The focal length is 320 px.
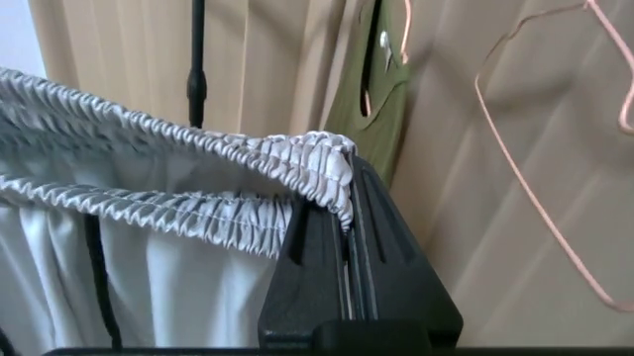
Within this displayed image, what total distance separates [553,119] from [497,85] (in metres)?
0.10

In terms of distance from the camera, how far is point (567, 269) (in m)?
0.57

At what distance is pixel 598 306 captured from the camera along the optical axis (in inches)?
22.65

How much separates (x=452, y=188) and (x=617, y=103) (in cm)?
26.3

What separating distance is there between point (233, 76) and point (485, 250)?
2.088ft

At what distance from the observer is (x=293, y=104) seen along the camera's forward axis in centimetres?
68.3

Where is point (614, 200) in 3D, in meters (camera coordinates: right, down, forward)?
(0.465, 0.032, 0.498)

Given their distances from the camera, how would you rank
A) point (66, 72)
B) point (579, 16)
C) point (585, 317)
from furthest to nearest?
1. point (66, 72)
2. point (585, 317)
3. point (579, 16)

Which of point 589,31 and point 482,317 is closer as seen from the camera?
point 589,31

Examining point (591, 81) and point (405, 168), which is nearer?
point (591, 81)

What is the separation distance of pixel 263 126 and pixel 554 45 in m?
0.53

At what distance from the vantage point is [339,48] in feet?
1.89

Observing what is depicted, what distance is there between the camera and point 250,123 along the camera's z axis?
2.327 ft

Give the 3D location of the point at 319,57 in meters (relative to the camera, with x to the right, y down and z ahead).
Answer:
(0.005, -0.225, 0.593)

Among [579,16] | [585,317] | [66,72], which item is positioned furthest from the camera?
[66,72]

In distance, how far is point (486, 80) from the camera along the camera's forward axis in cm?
50.4

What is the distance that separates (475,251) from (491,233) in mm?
54

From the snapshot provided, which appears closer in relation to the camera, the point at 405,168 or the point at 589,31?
the point at 589,31

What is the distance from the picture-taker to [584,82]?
0.46 meters

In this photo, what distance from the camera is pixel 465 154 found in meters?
0.57

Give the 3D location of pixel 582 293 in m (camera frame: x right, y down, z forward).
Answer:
(0.482, 0.207, 0.578)

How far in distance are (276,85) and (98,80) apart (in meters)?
0.63

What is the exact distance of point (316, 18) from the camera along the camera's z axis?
22.06 inches
